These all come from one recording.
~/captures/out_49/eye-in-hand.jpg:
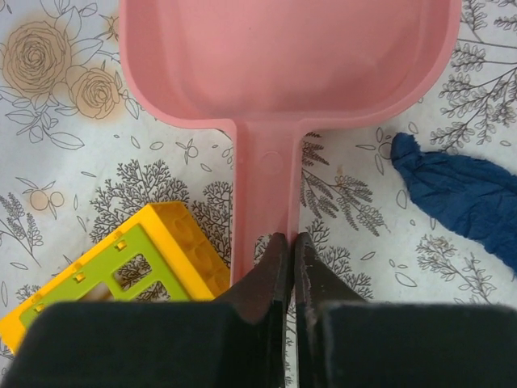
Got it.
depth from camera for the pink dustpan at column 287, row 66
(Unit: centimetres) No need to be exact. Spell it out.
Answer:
Sixteen centimetres
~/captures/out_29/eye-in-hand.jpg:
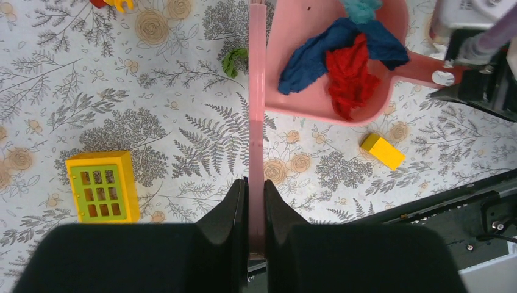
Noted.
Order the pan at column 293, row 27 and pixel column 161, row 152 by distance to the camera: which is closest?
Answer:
The pan at column 293, row 27
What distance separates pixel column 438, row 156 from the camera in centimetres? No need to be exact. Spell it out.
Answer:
Thirty-nine centimetres
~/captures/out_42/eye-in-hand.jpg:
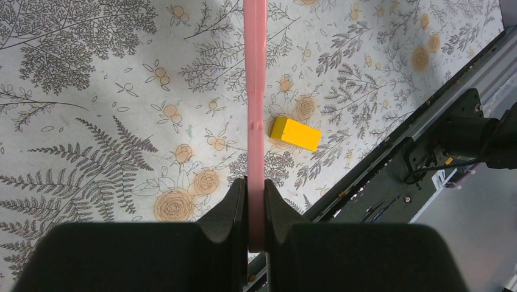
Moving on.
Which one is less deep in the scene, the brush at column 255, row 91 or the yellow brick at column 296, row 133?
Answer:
The brush
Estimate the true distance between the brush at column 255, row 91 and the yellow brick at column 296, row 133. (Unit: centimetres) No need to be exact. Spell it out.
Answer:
Eighteen centimetres
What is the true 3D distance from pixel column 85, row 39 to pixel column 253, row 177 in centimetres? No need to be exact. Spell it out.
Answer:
Twenty-one centimetres
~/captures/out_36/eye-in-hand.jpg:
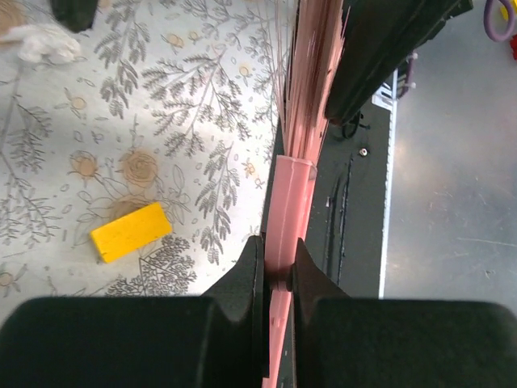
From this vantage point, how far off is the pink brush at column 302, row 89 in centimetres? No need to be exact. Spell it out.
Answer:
Eleven centimetres
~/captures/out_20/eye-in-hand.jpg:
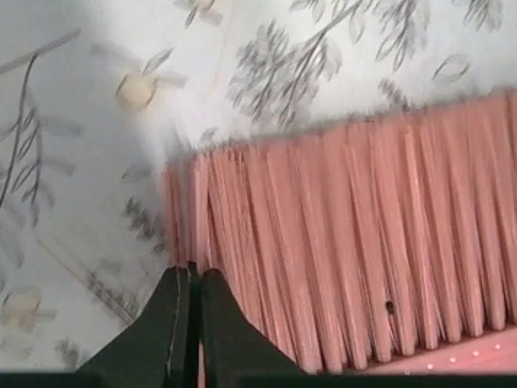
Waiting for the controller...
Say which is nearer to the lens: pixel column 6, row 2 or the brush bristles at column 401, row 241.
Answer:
Pixel column 6, row 2
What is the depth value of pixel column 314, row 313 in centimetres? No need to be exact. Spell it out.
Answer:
Sixteen centimetres
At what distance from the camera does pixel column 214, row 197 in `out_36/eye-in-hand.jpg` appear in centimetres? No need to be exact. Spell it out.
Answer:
Thirty-one centimetres
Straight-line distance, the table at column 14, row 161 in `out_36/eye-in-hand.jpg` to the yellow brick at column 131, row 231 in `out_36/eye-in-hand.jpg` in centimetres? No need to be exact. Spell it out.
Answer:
Nine centimetres
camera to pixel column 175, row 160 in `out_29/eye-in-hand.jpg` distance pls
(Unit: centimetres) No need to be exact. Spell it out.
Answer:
Thirty-five centimetres
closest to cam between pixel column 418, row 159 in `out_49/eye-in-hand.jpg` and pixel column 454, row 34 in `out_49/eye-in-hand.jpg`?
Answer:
Pixel column 454, row 34 in `out_49/eye-in-hand.jpg`
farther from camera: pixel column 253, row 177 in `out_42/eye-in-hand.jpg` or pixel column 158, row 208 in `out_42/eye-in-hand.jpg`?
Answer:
Pixel column 158, row 208 in `out_42/eye-in-hand.jpg`
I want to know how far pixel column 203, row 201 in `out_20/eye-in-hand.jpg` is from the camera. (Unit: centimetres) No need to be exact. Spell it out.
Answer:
Fifteen centimetres
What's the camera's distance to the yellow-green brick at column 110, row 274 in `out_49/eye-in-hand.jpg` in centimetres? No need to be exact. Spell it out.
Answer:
Sixteen centimetres
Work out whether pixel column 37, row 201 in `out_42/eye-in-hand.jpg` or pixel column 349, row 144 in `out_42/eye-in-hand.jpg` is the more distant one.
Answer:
Pixel column 349, row 144 in `out_42/eye-in-hand.jpg`
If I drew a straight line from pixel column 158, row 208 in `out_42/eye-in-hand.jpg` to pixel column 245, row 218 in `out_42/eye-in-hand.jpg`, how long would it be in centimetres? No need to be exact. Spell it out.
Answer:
Nineteen centimetres
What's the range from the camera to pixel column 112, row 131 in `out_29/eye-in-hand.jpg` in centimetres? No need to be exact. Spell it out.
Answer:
Thirty-four centimetres
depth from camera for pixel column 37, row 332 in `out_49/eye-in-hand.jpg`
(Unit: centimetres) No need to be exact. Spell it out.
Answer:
Four centimetres
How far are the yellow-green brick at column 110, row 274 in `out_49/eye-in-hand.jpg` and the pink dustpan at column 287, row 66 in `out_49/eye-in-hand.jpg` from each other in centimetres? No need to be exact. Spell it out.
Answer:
Twelve centimetres
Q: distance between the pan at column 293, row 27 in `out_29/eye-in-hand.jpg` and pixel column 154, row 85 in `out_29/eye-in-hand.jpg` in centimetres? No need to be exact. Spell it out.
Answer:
Nineteen centimetres
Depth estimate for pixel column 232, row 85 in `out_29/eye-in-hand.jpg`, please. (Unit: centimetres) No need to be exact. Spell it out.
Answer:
Thirty-four centimetres
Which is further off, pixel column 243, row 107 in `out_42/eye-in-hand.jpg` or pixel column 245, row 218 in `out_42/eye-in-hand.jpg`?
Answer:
Pixel column 243, row 107 in `out_42/eye-in-hand.jpg`
